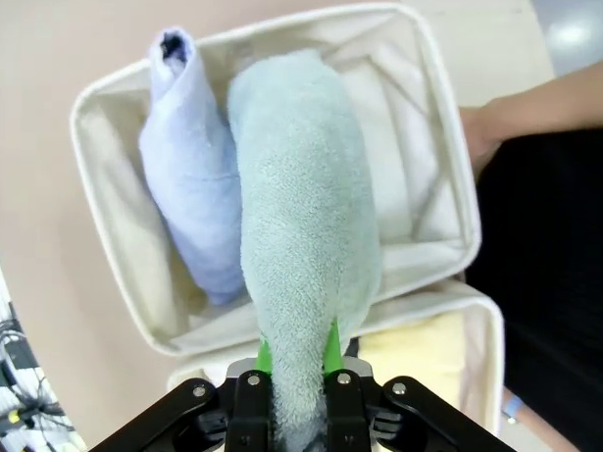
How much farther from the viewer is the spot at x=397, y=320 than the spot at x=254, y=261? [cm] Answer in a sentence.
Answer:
The depth offset of the spot at x=397, y=320 relative to the spot at x=254, y=261 is 11.9 centimetres.
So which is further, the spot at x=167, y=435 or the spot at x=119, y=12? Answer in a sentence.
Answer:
Of the spot at x=167, y=435 and the spot at x=119, y=12, the more remote from the camera is the spot at x=119, y=12.
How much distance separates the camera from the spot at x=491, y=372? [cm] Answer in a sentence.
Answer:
The spot at x=491, y=372 has a depth from the camera of 27.8 centimetres.
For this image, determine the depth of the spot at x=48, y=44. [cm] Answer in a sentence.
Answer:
From the look of it, the spot at x=48, y=44 is 32.6 centimetres from the camera.
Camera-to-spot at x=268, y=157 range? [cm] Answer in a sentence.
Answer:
From the lens, the spot at x=268, y=157 is about 14.5 centimetres away.
